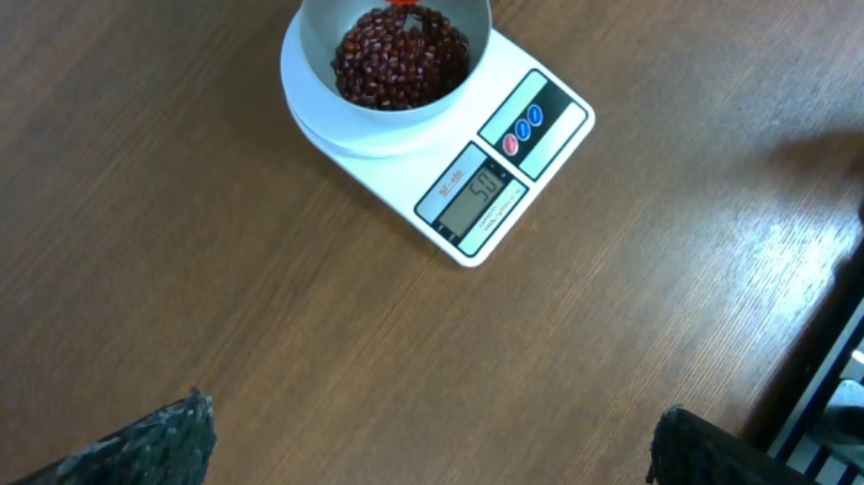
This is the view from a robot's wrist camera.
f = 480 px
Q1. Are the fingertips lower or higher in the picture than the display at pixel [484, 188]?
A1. Lower

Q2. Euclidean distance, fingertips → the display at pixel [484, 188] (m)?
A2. ~0.264 m

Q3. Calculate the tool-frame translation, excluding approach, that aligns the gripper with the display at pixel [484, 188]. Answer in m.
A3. 0.032 m to the right and 0.030 m down

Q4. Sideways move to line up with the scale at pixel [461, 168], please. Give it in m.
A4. 0.015 m to the right

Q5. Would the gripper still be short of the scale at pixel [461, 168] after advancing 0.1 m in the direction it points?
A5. Yes

